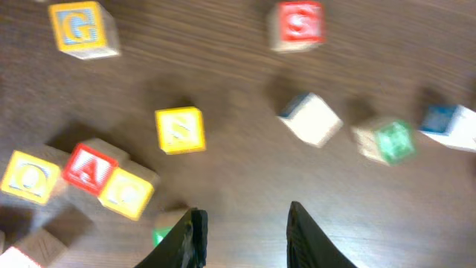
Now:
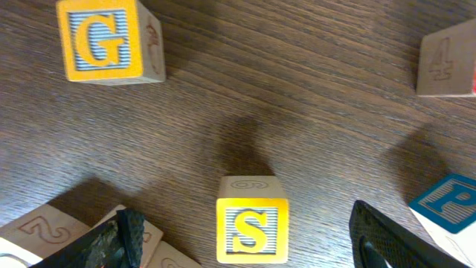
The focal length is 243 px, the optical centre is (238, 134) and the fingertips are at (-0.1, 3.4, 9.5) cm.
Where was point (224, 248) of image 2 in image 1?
[165, 142]
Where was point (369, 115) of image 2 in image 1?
[247, 65]
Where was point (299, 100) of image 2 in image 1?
[204, 60]
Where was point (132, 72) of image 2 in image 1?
[98, 44]
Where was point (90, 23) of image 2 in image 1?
[70, 17]
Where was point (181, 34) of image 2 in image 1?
[126, 24]
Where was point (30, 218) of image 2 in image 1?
[38, 149]
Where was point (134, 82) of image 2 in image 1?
[99, 54]
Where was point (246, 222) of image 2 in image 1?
[175, 124]
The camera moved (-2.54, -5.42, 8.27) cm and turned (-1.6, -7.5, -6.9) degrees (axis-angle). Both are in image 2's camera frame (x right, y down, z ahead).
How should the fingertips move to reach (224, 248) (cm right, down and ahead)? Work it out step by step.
Same point in image 1: (165, 142)
Lens distortion: small
Corrected for the turn = (165, 142) rotated by (1.6, 7.5, 6.9) degrees = (198, 128)
Shift in y = 128 - 248 = -120 px
Pixels from centre = 128 - 134 = -6 px
Depth = (focal length · move down - pixels from centre · move ahead) / shift = (243 · (-5.42) - (-6) · 8.27) / (-120) = (-1317.06 - (-49.62)) / (-120) = -1267.44 / (-120) = 10.6 cm
Right of the camera = (x - centre x) · depth / focal length = (224 - 238) · 10.6 / 243 = -0.6 cm
Down from the camera = (y - centre y) · depth / focal length = (248 - 134) · 10.6 / 243 = 5.0 cm
Offset = (right, down, depth) - fingertips = (-0.6, 5.0, 10.6) - (-0.1, 3.4, 9.5) = (-0.5, 1.6, 1.1) cm
Between the fingers? no
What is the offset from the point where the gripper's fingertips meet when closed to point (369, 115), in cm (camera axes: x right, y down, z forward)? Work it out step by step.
Same point in image 1: (247, 65)
Lens distortion: small
Corrected for the turn = (247, 65) rotated by (1.6, 7.5, 6.9) degrees = (288, 60)
Shift in x = 288 - 369 = -81 px
Pixels from centre = 288 - 238 = 50 px
Depth = (focal length · move right - pixels from centre · move ahead) / shift = (243 · (-2.54) - 50 · 8.27) / (-81) = (-617.22 - 413.5) / (-81) = -1030.72 / (-81) = 12.7 cm
Right of the camera = (x - centre x) · depth / focal length = (369 - 238) · 12.7 / 243 = 6.8 cm
Down from the camera = (y - centre y) · depth / focal length = (115 - 134) · 12.7 / 243 = -1.0 cm
Offset = (right, down, depth) - fingertips = (6.8, -1.0, 12.7) - (-0.1, 3.4, 9.5) = (6.9, -4.4, 3.2) cm
Between the fingers? no
